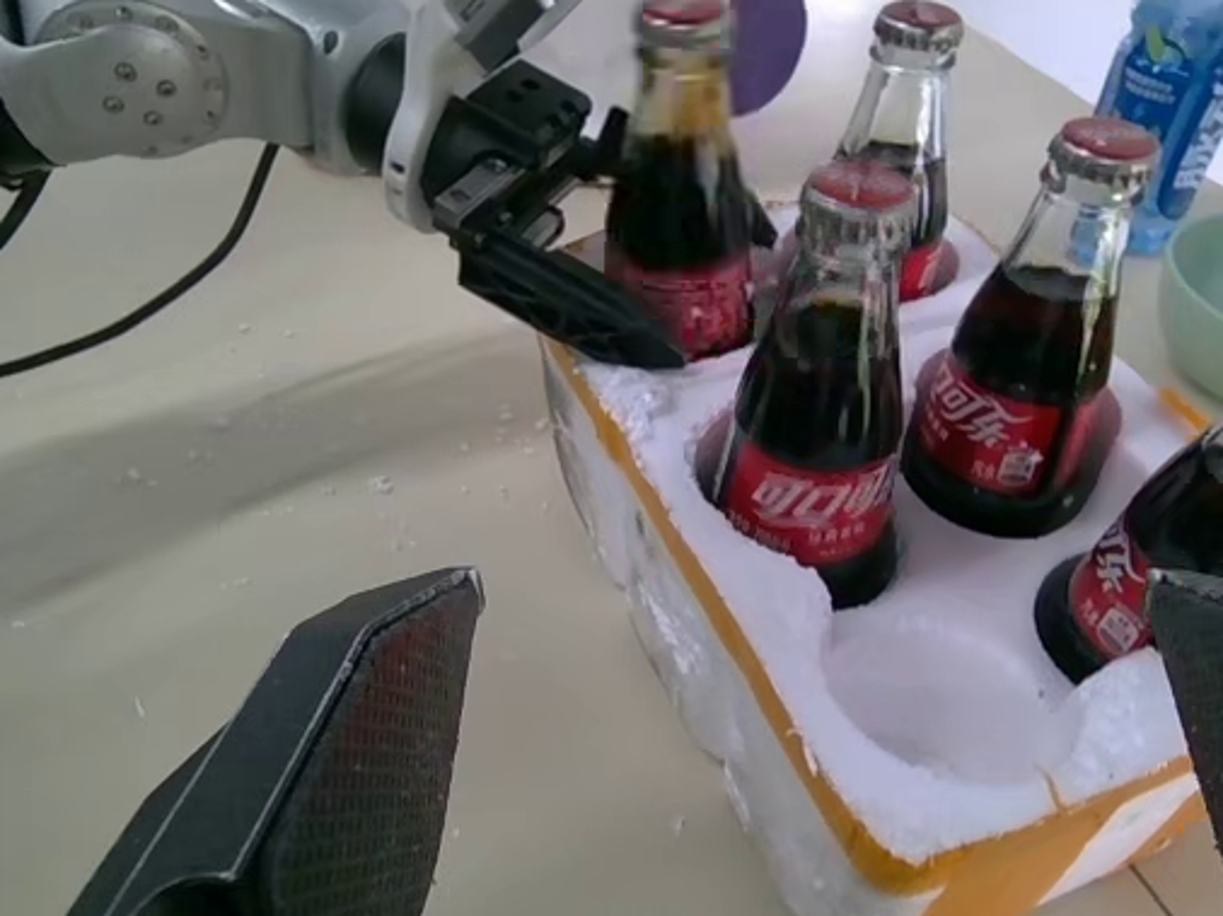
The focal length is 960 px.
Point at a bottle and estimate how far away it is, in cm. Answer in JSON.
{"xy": [1016, 416], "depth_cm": 29.0}
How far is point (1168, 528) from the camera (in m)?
0.239
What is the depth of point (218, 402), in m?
0.433
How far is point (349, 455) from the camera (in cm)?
41.6
